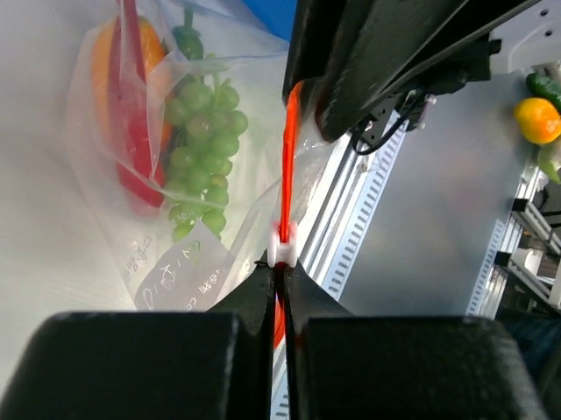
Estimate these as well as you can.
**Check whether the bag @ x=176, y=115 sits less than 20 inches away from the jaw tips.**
yes

